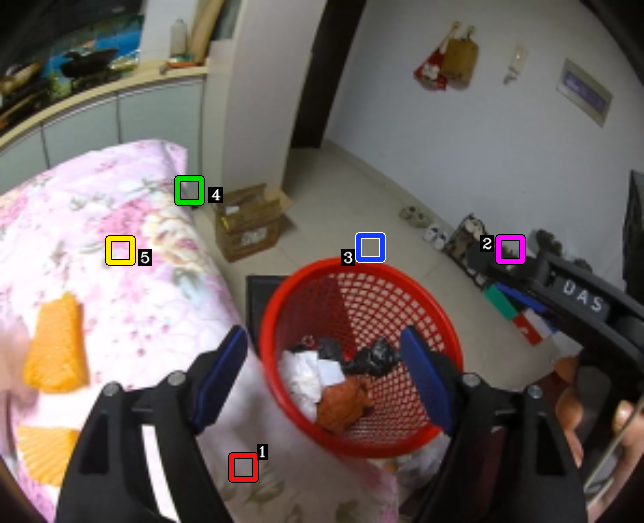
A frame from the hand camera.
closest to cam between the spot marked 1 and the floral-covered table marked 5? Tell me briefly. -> The spot marked 1.
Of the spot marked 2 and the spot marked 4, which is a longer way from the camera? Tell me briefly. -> The spot marked 2, it's more distant.
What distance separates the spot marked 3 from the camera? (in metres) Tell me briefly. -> Looks like 1.361 meters.
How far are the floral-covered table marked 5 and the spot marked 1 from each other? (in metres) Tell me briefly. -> Roughly 0.205 meters.
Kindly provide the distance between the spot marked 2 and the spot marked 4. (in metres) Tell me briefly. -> Best guess: 2.000 meters.
